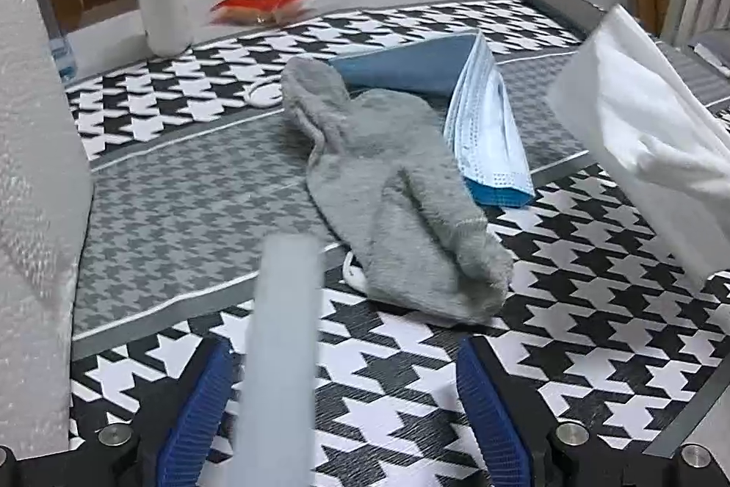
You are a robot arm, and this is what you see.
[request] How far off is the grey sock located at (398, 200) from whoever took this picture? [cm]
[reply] Around 16.6 centimeters
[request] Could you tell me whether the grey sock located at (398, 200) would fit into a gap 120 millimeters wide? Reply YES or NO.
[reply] YES
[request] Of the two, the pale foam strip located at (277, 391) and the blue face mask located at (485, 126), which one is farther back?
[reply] The blue face mask
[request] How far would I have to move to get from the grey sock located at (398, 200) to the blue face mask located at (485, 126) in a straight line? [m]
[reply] Around 0.066 meters
